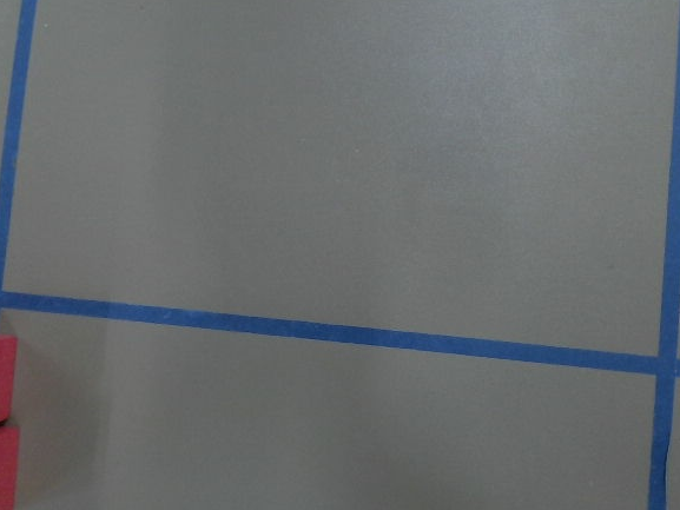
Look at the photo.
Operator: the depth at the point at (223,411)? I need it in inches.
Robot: Approx. 12.6 inches
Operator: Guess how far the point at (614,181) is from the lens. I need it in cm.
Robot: Approx. 30.5 centimetres
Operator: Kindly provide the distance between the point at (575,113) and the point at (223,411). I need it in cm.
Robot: Approx. 26.7 centimetres
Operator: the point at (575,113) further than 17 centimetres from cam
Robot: Yes
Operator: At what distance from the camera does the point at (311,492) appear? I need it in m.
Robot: Approx. 0.313 metres
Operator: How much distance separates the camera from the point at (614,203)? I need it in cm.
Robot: Approx. 30.4 centimetres
